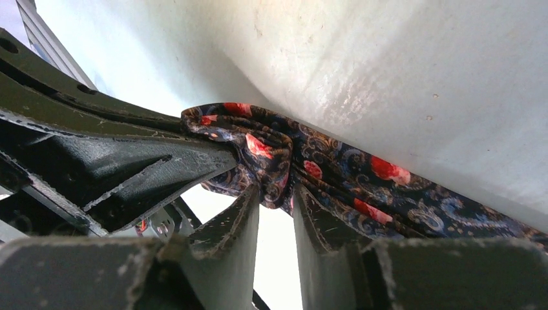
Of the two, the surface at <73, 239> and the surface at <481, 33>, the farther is the surface at <481, 33>.
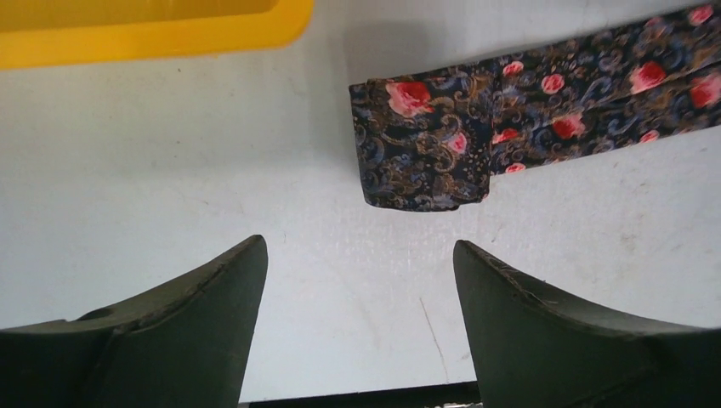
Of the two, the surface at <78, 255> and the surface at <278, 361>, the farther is the surface at <278, 361>.
